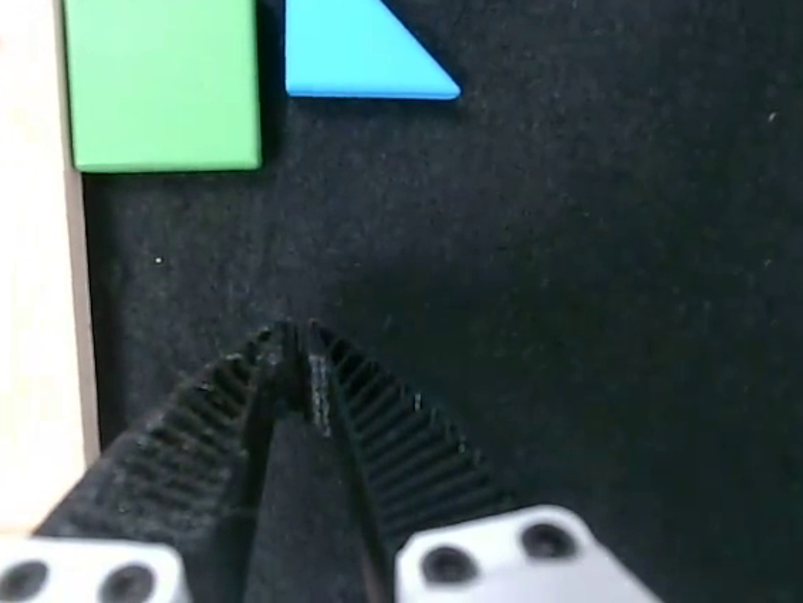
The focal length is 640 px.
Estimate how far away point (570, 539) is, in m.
0.078
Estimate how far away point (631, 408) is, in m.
0.143
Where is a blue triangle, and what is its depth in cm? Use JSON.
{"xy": [350, 49], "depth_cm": 12.6}
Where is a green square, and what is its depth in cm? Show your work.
Location: (164, 84)
Edges: (70, 78), (257, 71)
Size in the image = √((257 - 70)² + (78 - 71)²) = 187 px
Actual size ≈ 3.6 cm
Depth = focal length × actual size / size in the image = 640 × 3.6 / 187 = 12.3 cm
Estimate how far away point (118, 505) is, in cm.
8.4
